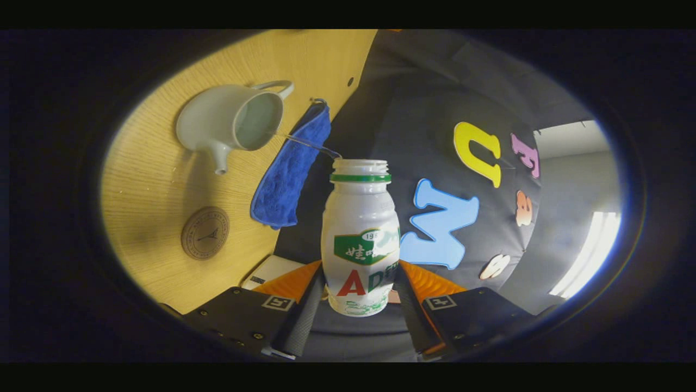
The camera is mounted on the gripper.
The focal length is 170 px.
- Estimate how far from the lens pixel [390, 155] is. (in inches) Number only.
= 19.5
- How far away from the viewer does pixel [270, 264] sit, in inches? Number only.
= 14.8
- Tell me the depth offset from pixel [298, 304] to pixel [360, 194]. (in inches) Number only.
= 1.0
- Pixel [379, 212] — depth, in inches? Number only.
= 4.0
- Report the depth value at pixel [363, 171]. (in inches) Number only.
= 3.8
